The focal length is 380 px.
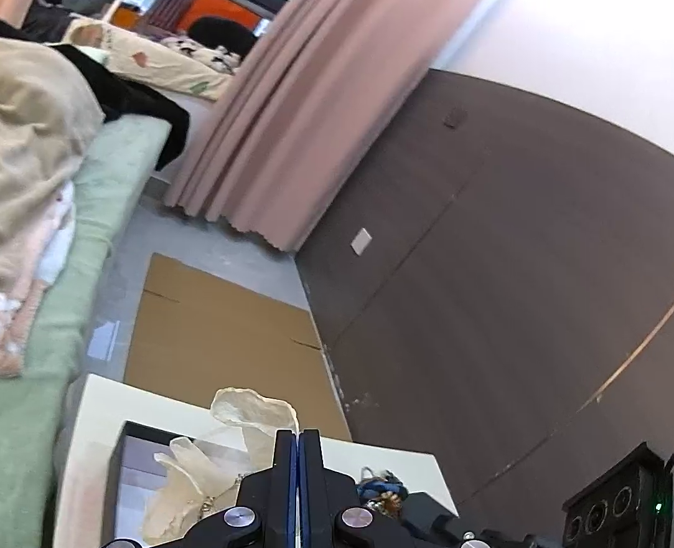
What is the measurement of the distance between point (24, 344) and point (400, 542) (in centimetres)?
33.0

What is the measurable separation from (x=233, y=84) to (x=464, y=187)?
0.914 metres

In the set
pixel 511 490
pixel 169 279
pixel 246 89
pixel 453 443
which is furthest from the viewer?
pixel 246 89

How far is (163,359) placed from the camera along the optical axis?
0.902 meters

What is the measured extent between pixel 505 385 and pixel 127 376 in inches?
34.78

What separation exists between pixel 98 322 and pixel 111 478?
0.823 meters

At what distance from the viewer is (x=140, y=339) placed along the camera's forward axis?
2.975 ft

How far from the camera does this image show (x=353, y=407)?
1151 millimetres

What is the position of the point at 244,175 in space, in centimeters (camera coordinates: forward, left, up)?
(157.2, 38.0, 43.0)

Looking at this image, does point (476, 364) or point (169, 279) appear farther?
point (169, 279)

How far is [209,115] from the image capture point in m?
1.354

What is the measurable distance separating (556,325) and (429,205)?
25.12 inches

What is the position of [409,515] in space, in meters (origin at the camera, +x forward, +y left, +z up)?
(0.160, -0.039, -0.117)

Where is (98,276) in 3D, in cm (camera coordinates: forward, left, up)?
(40.0, 28.6, 0.8)

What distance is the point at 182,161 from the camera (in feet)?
4.693

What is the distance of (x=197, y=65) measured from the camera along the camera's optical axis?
1355 mm

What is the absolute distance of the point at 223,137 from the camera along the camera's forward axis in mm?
1422

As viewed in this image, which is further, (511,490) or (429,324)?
(429,324)

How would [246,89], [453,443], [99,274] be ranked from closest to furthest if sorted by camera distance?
[99,274] → [453,443] → [246,89]

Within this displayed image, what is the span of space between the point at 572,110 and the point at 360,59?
875 millimetres

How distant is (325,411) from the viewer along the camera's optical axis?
1127 millimetres

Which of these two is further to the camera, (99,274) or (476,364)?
(476,364)

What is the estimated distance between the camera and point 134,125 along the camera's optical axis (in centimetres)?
87.6
